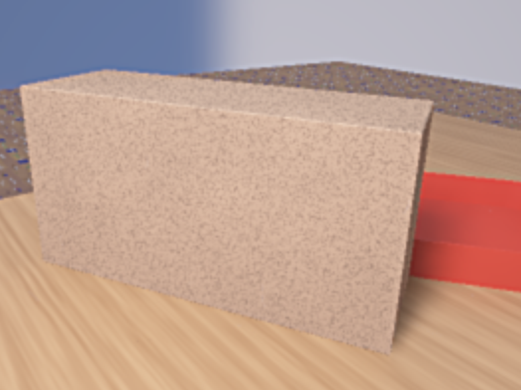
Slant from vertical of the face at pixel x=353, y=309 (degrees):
0°
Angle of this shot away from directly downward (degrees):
68°
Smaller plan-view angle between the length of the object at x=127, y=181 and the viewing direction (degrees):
69°
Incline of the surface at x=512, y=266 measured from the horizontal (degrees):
90°
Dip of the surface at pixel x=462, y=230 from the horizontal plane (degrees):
0°
